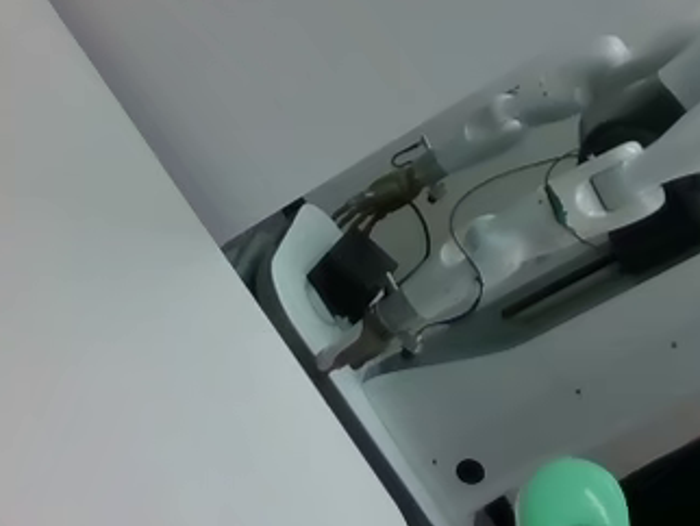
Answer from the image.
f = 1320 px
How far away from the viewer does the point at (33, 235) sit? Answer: Approx. 0.56m.
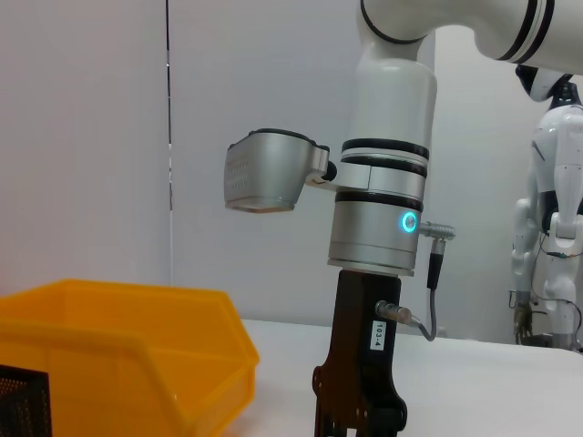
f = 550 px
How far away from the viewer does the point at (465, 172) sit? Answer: Approx. 2.55m.
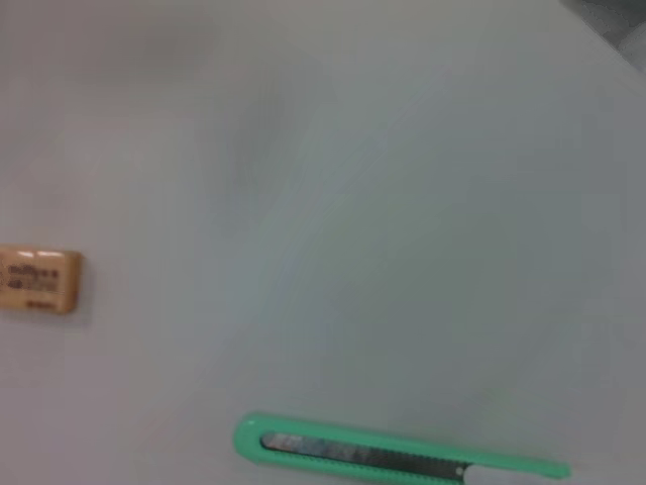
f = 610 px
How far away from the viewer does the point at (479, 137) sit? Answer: Approx. 0.23m.
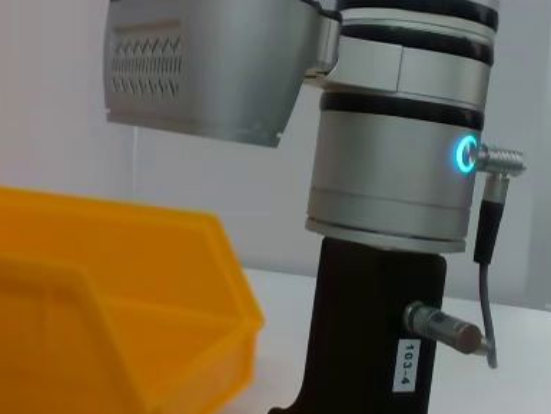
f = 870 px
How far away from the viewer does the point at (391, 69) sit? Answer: Approx. 0.27m.
